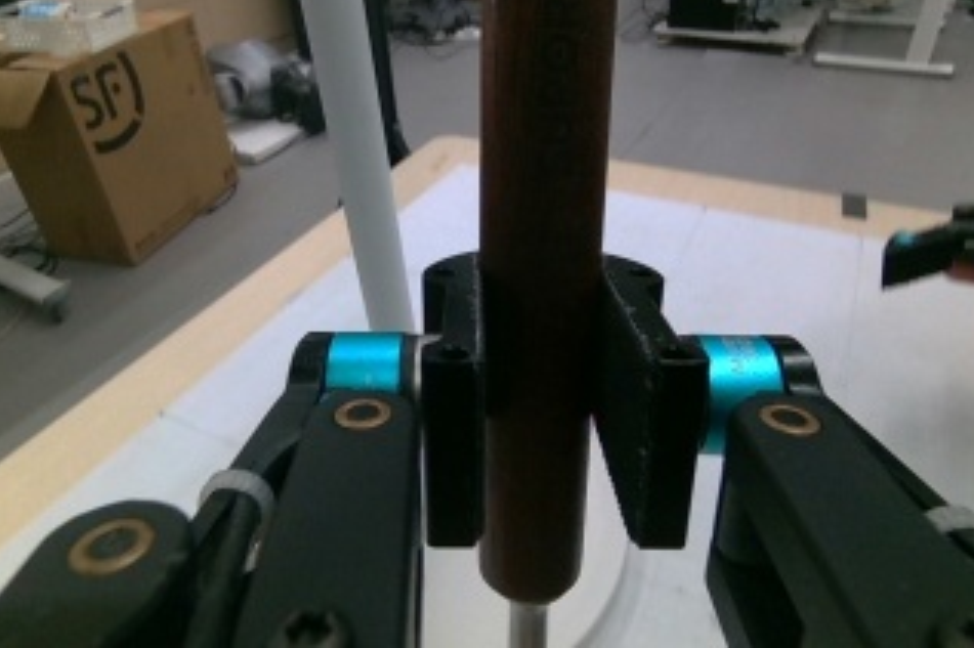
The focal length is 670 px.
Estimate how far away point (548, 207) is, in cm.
8.6
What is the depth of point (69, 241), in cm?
180.3
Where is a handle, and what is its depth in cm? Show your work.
Location: (545, 247)
Endpoints: (482, 255), (602, 258)
Size in pixels = √((602 - 482)² + (258 - 255)²) = 120 px
Physical size ≈ 1.7 cm
Distance from the camera = focal length · physical size / size in pixels = 670 · 1.7 / 120 = 9.5 cm
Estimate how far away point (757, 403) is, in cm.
7.2
